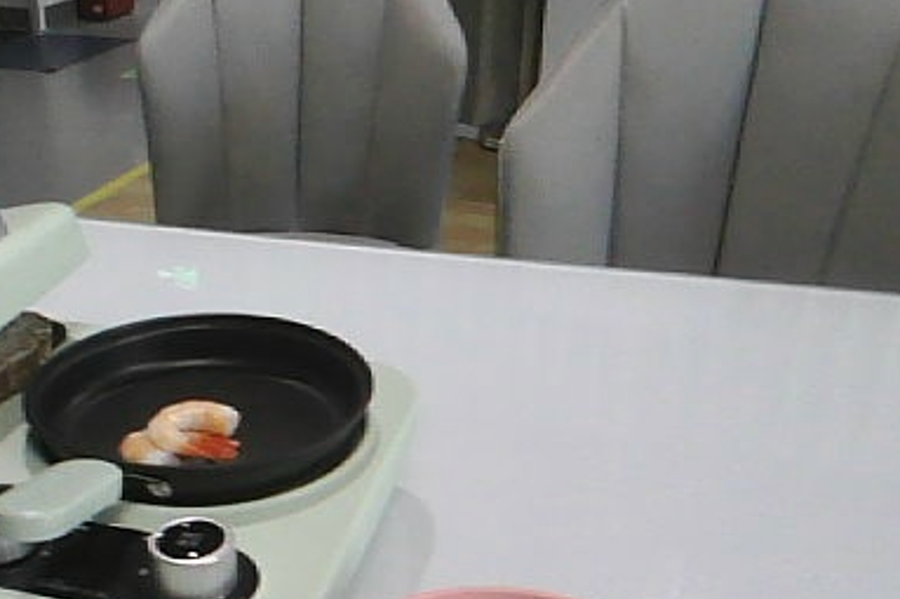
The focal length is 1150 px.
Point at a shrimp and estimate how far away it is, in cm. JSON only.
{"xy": [196, 428], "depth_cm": 52.4}
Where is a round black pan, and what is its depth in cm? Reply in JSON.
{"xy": [294, 381], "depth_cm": 59.3}
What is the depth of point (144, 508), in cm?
48.2
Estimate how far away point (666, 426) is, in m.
0.669
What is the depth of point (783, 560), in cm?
55.1
